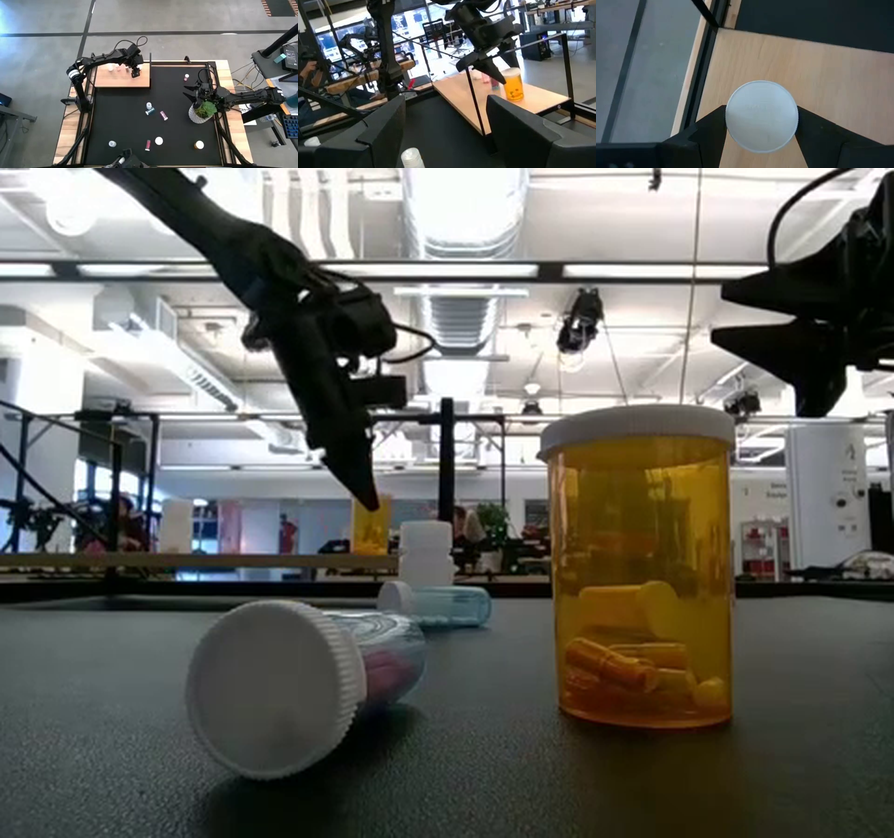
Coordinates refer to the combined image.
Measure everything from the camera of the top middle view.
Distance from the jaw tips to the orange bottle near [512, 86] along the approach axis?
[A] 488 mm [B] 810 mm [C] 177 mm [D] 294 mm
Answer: D
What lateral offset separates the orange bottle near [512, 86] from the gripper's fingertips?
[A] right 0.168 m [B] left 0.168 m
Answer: A
